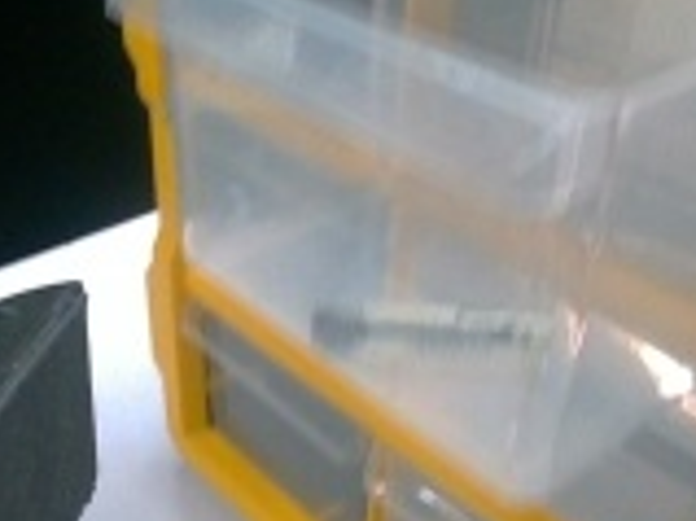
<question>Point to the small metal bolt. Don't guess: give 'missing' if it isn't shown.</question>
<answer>(439, 326)</answer>
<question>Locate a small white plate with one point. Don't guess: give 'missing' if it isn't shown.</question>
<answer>missing</answer>
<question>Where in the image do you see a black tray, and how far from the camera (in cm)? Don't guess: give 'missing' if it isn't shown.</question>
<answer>missing</answer>
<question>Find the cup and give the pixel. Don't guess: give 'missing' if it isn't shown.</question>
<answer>missing</answer>
